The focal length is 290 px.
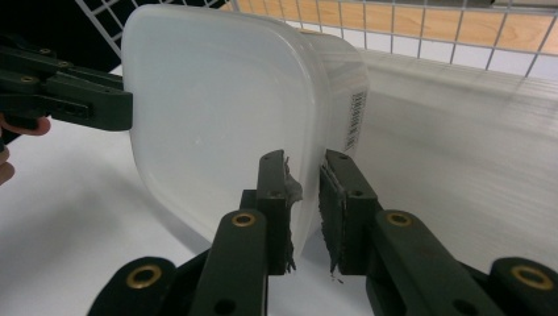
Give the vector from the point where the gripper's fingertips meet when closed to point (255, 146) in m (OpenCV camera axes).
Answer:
(-0.018, -0.013, 0.009)

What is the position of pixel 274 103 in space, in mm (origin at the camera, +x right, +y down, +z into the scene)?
(-1, -20, 104)

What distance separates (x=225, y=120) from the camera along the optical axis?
13.0cm

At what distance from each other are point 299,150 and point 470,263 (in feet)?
0.371

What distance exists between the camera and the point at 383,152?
0.643 feet

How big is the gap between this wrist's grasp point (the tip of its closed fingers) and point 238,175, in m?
0.039

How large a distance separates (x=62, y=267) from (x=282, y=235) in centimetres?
24.8

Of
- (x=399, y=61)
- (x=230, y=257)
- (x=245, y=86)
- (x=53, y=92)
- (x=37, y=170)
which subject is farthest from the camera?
(x=37, y=170)

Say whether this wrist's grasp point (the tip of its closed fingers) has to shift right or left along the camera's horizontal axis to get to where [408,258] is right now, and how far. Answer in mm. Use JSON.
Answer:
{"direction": "right", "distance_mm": 17}

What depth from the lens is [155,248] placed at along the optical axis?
220 mm

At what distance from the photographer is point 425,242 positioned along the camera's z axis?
0.060 m

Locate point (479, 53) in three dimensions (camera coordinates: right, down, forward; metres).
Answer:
(0.177, -0.092, 0.248)

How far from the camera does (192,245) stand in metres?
0.212

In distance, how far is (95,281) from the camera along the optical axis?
0.216m

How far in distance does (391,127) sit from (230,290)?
0.621 ft

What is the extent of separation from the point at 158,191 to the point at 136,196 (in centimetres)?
9.0

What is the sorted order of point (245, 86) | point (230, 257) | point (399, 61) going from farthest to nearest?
point (399, 61), point (245, 86), point (230, 257)

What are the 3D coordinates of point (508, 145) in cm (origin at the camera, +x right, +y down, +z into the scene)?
(14.3, -0.8, 17.5)

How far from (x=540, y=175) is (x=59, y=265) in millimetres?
345

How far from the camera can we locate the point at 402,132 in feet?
0.664

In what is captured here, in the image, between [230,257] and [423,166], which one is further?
[423,166]

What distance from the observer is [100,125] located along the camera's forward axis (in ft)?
0.525

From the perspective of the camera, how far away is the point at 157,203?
24.8 cm

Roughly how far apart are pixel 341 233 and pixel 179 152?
11.8 centimetres

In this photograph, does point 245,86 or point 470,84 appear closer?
point 245,86

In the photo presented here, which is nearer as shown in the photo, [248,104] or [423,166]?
[248,104]

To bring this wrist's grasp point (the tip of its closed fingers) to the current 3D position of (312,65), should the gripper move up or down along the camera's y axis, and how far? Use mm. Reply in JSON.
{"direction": "up", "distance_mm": 39}
